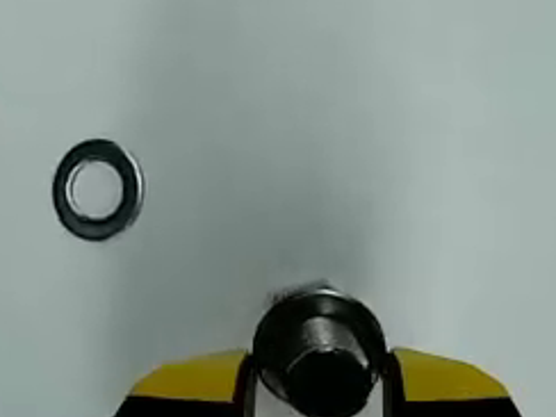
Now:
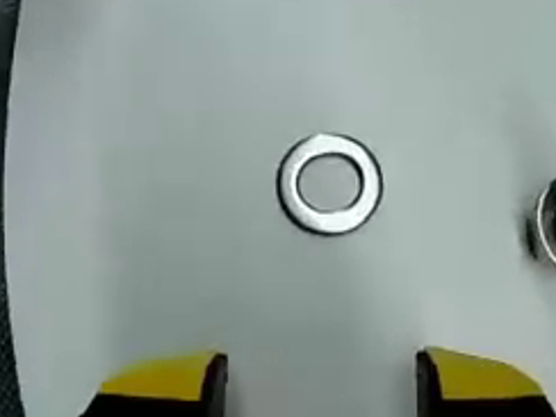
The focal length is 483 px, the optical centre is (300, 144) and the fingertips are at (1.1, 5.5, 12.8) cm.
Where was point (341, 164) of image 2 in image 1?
[110, 170]
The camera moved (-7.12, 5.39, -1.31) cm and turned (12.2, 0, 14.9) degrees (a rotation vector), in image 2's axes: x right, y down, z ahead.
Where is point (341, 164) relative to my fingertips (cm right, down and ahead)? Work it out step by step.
Same point in image 1: (110, 170)
Lens distortion: small
With the camera's turn undone = (110, 170) rotated by (-12.2, 0, -14.9) degrees = (129, 326)
Disparity in x = 129 - 341 = -212 px
Pixels from centre = 129 - 300 = -171 px
Depth = (focal length * move right - pixels from centre * move ahead) / disparity = (483 * (-7.12) - (-171) * (-1.31)) / (-212) = (-3438.96 - 224.01) / (-212) = -3662.97 / (-212) = 17.3 cm
Right of the camera = (x - centre x) * depth / focal length = (341 - 300) * 17.3 / 483 = 1.5 cm
Down from the camera = (y - centre y) * depth / focal length = (164 - 144) * 17.3 / 483 = 0.7 cm
From the fingertips = (right, down, depth) - fingertips = (1.5, 0.7, 17.3) - (1.1, 5.5, 12.8) = (0.4, -4.8, 4.5) cm
Would closing now pinch that exact spot? no
